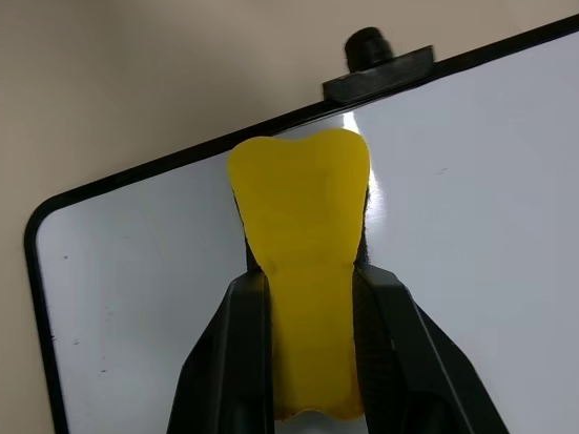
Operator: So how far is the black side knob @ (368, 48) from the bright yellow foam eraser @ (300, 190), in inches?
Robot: 2.0 in.
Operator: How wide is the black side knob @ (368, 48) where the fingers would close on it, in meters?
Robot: 0.011 m.
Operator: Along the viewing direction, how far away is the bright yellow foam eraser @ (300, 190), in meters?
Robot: 0.096 m.
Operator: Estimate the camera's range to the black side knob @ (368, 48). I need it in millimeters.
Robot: 115 mm.
